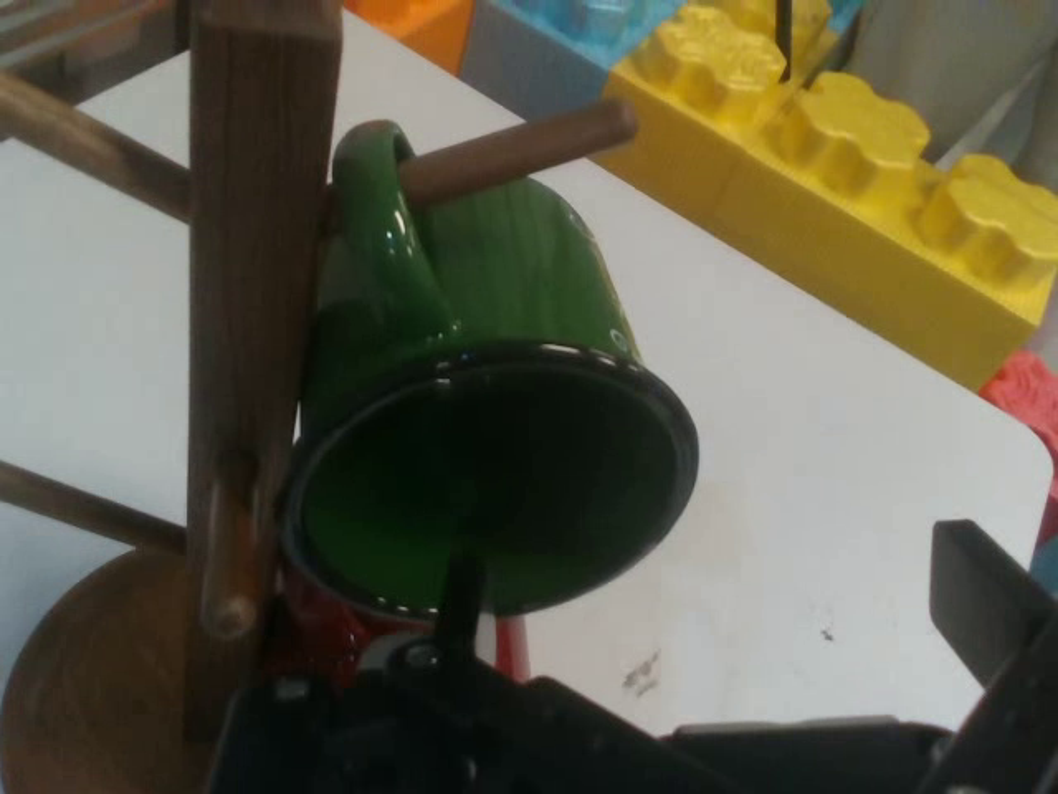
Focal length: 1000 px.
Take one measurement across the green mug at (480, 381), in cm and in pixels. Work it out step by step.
Real size ≈ 7.8 cm
Endpoints: (307, 356), (687, 412)
Apparent size = sqrt((687 - 307)^2 + (412 - 356)^2) = 384 px
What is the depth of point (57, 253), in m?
0.488
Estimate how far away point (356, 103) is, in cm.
61.9
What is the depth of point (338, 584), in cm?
21.6
